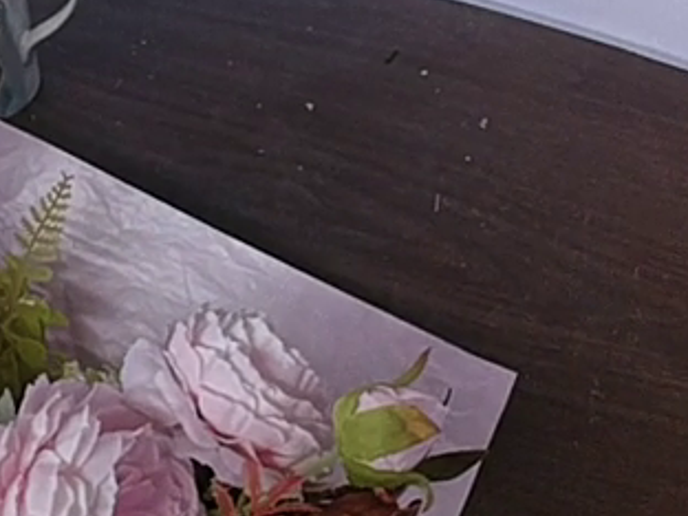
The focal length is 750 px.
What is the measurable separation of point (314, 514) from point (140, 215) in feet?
0.659

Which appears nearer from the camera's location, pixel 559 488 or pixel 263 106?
pixel 559 488

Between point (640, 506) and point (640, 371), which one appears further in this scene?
point (640, 371)

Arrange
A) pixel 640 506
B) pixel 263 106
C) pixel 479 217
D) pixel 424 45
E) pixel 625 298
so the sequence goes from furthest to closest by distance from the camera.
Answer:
pixel 424 45 → pixel 263 106 → pixel 479 217 → pixel 625 298 → pixel 640 506

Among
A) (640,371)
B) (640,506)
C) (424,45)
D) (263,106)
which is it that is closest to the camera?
(640,506)

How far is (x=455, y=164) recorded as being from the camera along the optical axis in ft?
1.477

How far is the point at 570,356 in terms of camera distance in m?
0.375

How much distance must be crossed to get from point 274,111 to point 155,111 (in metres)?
0.077

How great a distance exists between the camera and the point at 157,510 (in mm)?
166

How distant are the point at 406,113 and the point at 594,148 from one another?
0.125m

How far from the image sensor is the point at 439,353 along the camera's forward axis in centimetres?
35.1

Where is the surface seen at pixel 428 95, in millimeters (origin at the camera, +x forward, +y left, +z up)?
(486, -57, 107)

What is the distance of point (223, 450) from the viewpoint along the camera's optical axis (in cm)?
19.2

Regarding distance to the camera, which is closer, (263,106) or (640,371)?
(640,371)

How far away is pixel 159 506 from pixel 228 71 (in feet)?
1.223

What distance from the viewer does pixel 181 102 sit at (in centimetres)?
47.0

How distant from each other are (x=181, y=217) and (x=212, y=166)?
0.288ft

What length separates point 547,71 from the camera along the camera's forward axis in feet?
1.675

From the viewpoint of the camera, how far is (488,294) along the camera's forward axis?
1.296ft

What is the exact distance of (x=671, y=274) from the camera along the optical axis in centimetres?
41.0

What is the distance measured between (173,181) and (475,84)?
0.215 m

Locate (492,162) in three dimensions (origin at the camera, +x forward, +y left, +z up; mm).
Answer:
(454, -92, 58)

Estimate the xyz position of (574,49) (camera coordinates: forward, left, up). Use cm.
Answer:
(52.9, -17.4, 15.4)
